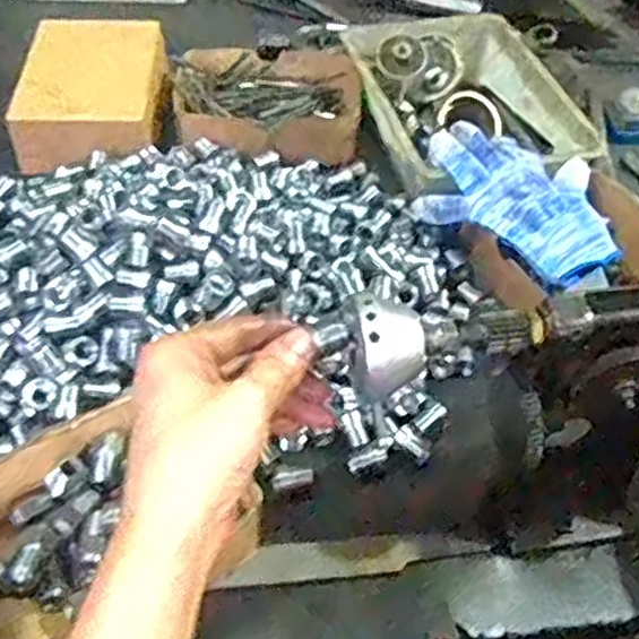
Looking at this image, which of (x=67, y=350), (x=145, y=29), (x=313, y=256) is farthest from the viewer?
(x=145, y=29)

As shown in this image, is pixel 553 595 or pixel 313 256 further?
pixel 313 256

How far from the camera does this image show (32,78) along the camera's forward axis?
0.74m

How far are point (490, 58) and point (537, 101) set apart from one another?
0.10 metres

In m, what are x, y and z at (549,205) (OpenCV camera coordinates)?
(0.183, -0.091, 0.648)

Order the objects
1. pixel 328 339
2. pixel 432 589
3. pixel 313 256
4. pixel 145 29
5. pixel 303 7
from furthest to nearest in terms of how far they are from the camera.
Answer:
pixel 303 7 > pixel 145 29 > pixel 313 256 > pixel 432 589 > pixel 328 339

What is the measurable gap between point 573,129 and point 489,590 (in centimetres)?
42.5

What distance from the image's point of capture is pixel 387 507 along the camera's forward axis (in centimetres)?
51.0

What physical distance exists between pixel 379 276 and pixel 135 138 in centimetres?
27.6

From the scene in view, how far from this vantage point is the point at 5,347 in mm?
540

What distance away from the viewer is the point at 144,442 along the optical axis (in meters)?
0.33

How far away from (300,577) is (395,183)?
0.43 metres

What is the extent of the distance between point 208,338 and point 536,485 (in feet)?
0.87

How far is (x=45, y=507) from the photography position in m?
0.48

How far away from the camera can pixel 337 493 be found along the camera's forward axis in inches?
20.03

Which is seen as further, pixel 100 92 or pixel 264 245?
pixel 100 92

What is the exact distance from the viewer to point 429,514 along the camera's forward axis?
1.680 feet

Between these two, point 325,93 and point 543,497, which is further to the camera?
point 325,93

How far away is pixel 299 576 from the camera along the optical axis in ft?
1.58

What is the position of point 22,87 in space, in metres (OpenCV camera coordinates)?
(-0.264, -0.206, 0.727)

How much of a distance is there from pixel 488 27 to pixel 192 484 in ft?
2.28

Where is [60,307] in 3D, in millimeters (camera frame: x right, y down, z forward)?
(-171, -8, 541)

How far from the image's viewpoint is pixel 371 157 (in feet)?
2.60
